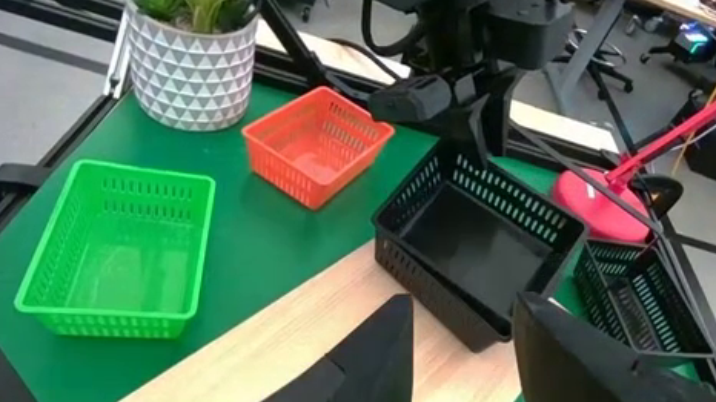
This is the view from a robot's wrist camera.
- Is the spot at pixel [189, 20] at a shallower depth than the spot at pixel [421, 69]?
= No.
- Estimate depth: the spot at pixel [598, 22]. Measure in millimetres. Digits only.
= 2572
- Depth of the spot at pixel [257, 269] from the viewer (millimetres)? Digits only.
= 479
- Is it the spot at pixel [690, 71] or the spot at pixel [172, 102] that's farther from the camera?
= spot at pixel [690, 71]
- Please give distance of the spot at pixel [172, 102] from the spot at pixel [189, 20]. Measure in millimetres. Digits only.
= 87
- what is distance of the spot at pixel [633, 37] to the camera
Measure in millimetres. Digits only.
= 3852
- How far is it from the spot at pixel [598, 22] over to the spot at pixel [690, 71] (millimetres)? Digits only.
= 1734
